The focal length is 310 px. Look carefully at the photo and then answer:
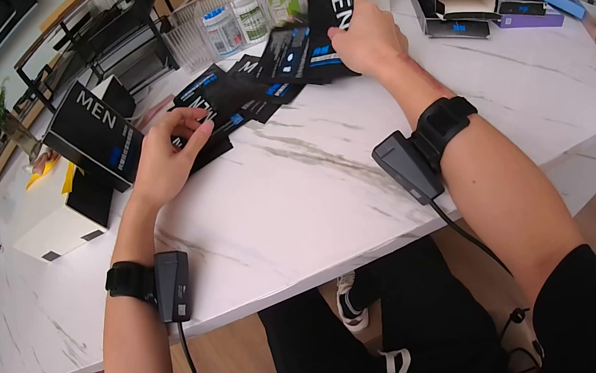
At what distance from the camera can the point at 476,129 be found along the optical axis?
0.225 metres

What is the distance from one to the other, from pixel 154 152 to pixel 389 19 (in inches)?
11.66

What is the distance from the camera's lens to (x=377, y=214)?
28.6cm

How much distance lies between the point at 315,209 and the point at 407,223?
0.092 m

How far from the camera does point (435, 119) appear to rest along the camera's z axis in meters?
0.238

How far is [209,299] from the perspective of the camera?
0.291 metres

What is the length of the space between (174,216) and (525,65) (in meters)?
0.526

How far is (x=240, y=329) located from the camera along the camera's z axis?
107.0cm

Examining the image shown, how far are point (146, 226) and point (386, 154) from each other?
0.826ft

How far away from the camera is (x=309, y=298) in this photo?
1.969 ft

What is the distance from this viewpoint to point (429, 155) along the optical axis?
252 mm

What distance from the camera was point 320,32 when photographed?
0.378 meters

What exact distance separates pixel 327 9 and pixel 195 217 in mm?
308

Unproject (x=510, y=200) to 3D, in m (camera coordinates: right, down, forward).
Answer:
(0.166, 0.008, 0.201)

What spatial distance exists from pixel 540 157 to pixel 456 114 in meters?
0.137

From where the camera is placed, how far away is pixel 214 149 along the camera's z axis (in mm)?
396

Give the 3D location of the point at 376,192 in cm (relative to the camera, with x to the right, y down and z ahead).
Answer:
(7.8, 0.6, 29.9)

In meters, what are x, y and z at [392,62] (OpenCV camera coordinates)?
(0.083, -0.119, 0.262)
